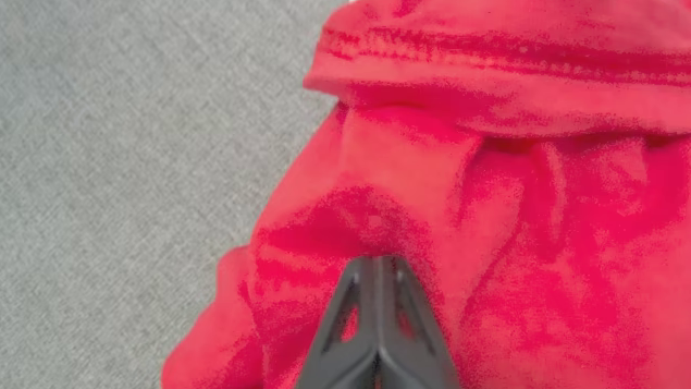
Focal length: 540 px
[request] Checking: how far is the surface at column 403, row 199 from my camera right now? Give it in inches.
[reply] Approximately 3.9 in
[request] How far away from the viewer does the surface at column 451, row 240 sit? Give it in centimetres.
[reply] Approximately 9.8 cm
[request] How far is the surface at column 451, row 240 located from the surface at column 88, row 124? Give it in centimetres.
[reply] Approximately 16.6 cm
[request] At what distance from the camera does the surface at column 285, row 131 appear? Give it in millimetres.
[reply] Approximately 196 mm
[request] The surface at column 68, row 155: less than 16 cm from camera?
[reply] No
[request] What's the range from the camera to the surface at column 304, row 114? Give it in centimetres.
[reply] Approximately 19.6 cm
